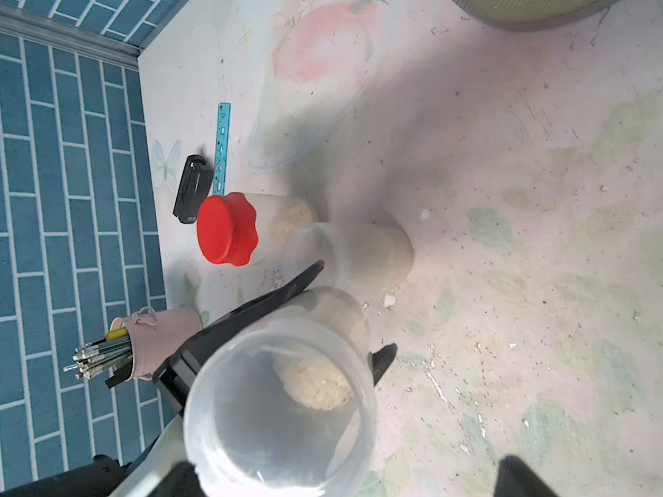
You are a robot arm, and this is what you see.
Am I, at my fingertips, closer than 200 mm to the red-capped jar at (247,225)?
no
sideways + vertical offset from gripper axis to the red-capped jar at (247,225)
93 mm left, then 59 mm down
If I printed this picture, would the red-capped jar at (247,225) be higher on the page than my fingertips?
yes
